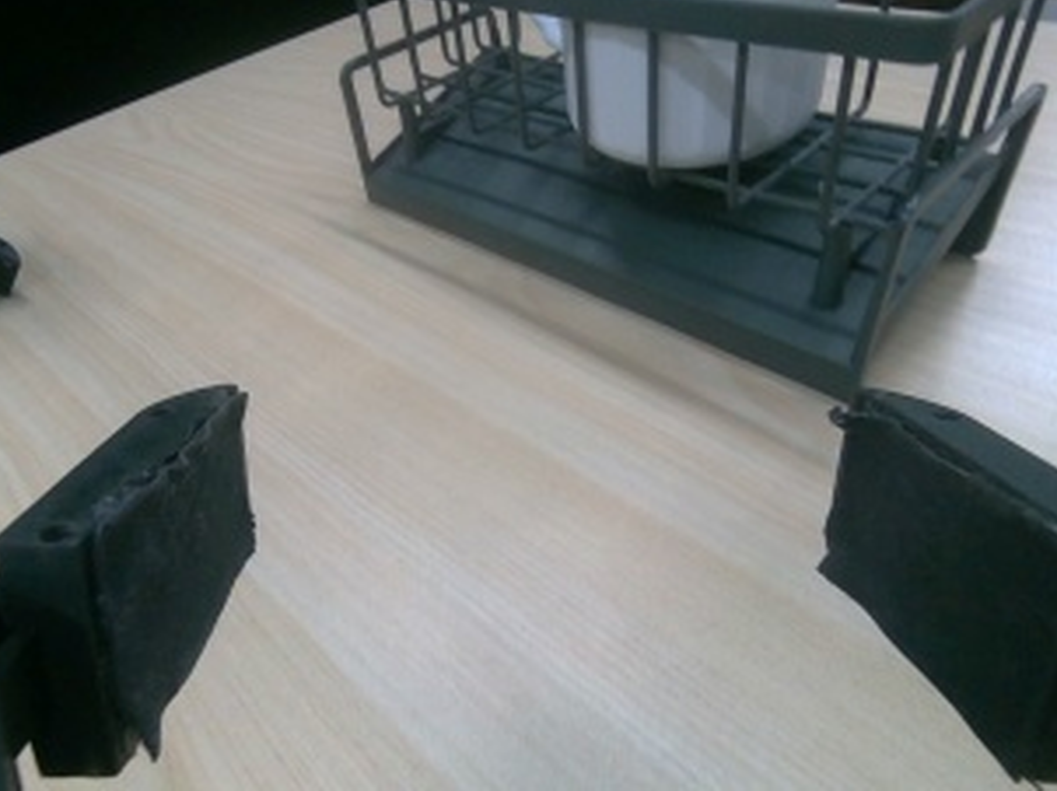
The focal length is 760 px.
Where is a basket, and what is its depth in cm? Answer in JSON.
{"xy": [771, 250], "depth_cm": 24.3}
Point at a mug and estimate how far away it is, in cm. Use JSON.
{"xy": [610, 124], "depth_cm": 23.8}
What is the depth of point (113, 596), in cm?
6.5
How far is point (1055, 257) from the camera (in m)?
0.26
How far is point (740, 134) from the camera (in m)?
0.21
